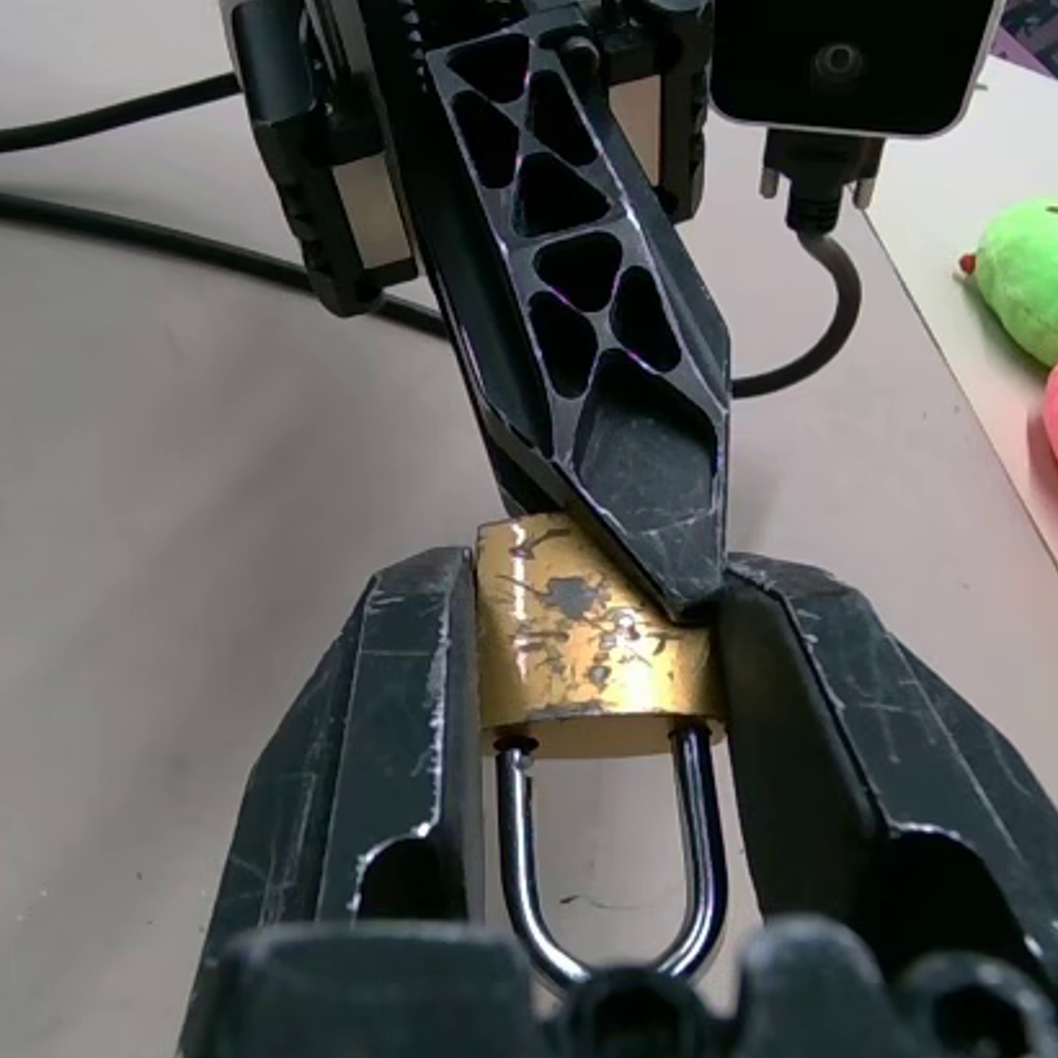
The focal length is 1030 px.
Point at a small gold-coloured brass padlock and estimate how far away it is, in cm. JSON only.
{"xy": [576, 646], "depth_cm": 9.4}
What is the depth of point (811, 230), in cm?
19.0
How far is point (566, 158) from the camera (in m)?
0.120
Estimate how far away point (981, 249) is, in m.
0.412
